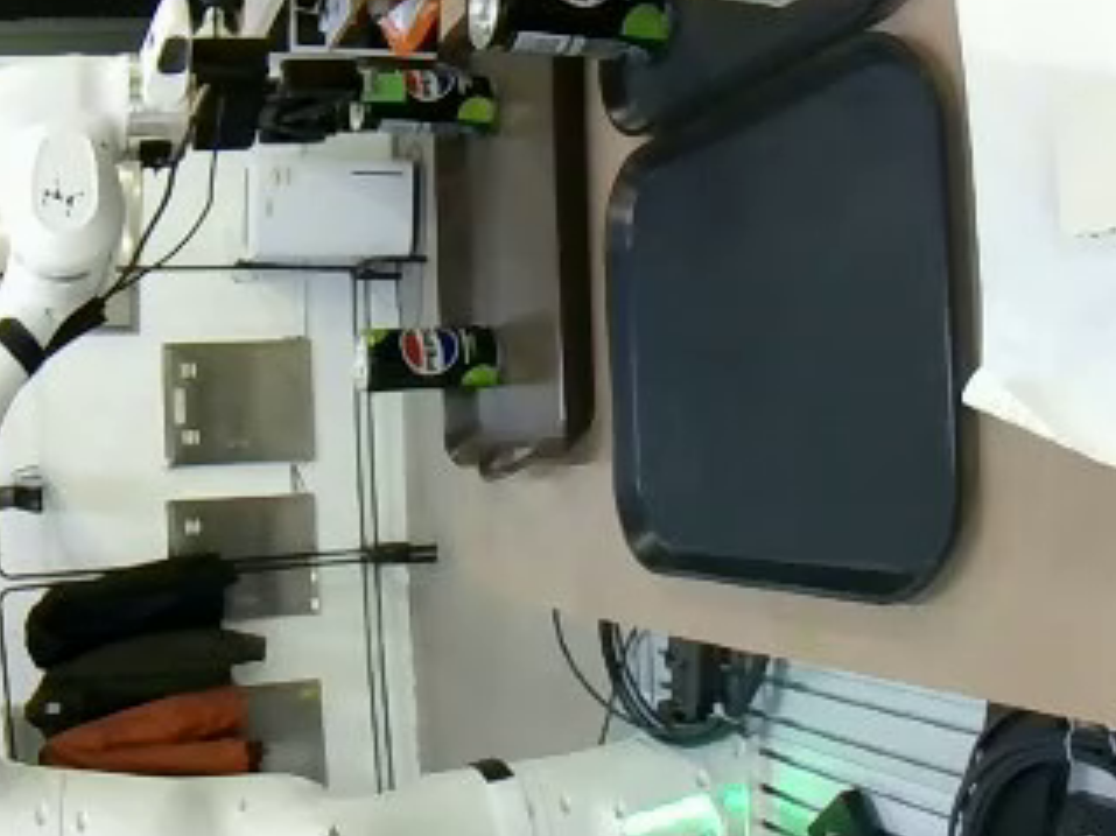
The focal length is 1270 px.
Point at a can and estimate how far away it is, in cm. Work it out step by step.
Location: (397, 362)
Opposite edges: (357, 361), (497, 355)
Size in the image = sqrt((497 - 357)**2 + (361 - 355)**2) = 140 px
Physical size ~ 11.7 cm
Distance from the camera = focal length * physical size / size in the image = 1270 * 11.7 / 140 = 106.1 cm
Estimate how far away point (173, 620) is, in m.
4.58
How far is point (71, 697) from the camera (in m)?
4.36
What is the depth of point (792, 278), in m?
0.65
